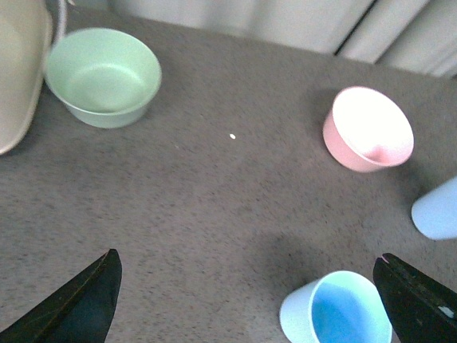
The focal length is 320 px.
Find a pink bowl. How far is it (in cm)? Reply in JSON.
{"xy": [368, 129], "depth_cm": 44.4}
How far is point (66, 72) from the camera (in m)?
0.352
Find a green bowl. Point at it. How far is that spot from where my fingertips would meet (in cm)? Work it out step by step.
Where the fingertips would meet: at (244, 263), depth ≈ 10.2 cm
Green bowl: at (103, 76), depth ≈ 38.3 cm
Ahead = object depth - fingertip depth = 38.3 - 10.2 = 28.1 cm
Right of the fingertips ≈ -14.6 cm
Down from the fingertips ≈ -16.5 cm
Total distance = √(ahead² + right² + down²) = √(28.1² + (-14.6)² + (-16.5)²) = 35.7 cm
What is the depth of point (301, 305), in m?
0.269
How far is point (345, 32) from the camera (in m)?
0.472
